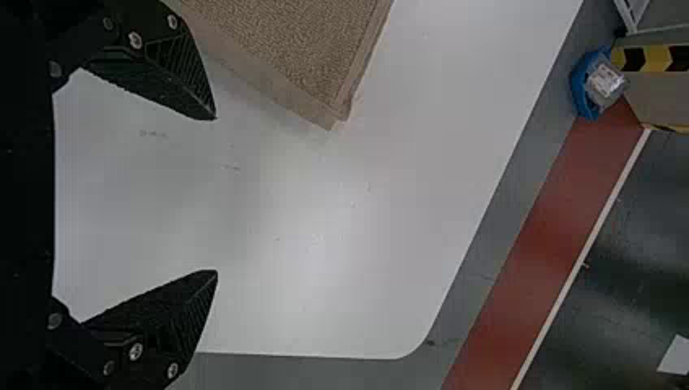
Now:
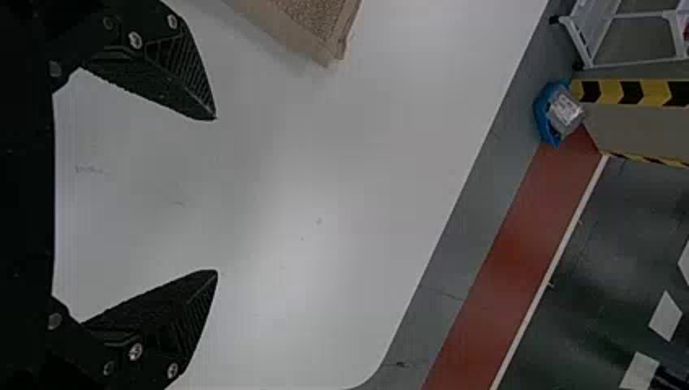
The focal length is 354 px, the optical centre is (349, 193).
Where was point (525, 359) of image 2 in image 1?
[557, 340]
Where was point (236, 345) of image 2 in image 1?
[292, 317]
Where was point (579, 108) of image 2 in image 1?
[620, 78]
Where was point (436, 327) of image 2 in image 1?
[466, 307]
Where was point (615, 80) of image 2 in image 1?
[662, 45]
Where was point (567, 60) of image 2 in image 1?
[608, 27]
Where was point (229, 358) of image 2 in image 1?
[286, 329]
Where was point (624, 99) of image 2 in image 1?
[673, 66]
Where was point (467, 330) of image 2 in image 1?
[498, 310]
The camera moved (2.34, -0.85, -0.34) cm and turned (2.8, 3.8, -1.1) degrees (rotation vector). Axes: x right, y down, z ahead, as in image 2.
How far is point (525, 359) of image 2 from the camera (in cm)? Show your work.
Same point in image 1: (557, 340)
Lens distortion: small
Corrected for the turn = (557, 340) rotated by (-2.8, -3.8, 1.1) degrees = (528, 359)
Shift in x = 528 − 525 = 3 px, too small to triangulate
Estimated depth ≈ 269.5 cm
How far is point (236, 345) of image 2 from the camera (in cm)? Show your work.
Same point in image 1: (292, 317)
Lens distortion: small
Corrected for the turn = (292, 317) rotated by (-2.8, -3.8, 1.1) degrees = (264, 337)
Shift in x = 264 − 236 = 28 px
Pixels from centre = 264 − 349 = -85 px
Depth = (focal length × move right − pixels from centre × move ahead) ÷ shift = (354 × 2.34 − (-85) × (-0.34)) ÷ 28 = (828.36 − 28.9) ÷ 28 = 799.46 ÷ 28 = 28.6 cm
